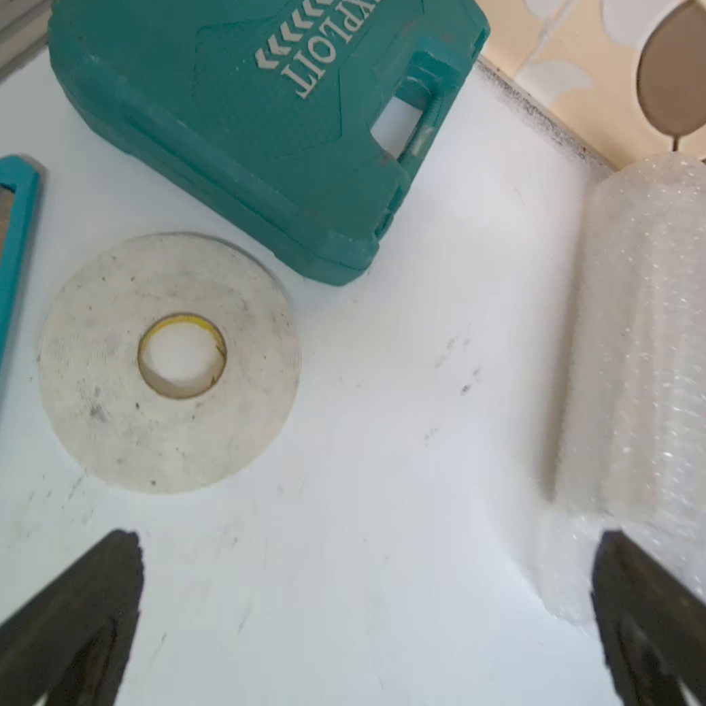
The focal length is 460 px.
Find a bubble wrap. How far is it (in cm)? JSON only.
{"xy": [652, 458], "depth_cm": 24.5}
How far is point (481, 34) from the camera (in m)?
0.341
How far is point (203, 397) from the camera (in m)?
0.230
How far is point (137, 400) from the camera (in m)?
0.218
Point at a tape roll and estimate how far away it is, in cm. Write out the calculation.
Position in the image: (154, 443)
Edges: (143, 236), (194, 488)
Apparent size = √((194 - 143)² + (488 - 236)²) = 257 px
True size ≈ 12.3 cm
Depth = focal length · true size / apparent size = 460 · 12.3 / 257 = 22.0 cm
